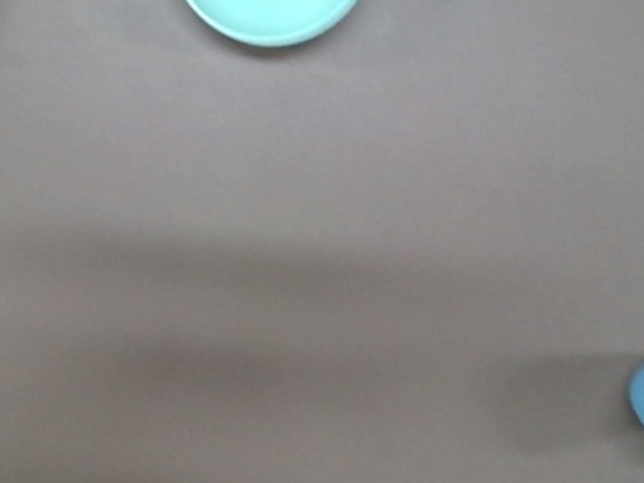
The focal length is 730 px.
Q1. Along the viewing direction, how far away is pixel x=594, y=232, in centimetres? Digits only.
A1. 57.4

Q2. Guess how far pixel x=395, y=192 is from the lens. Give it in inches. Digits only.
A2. 21.8

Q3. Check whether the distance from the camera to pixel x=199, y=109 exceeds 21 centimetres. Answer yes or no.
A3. yes

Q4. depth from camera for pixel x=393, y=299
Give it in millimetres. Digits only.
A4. 569

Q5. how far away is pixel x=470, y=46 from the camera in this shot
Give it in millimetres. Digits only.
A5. 541

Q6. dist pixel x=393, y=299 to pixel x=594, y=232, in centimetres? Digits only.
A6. 15.9

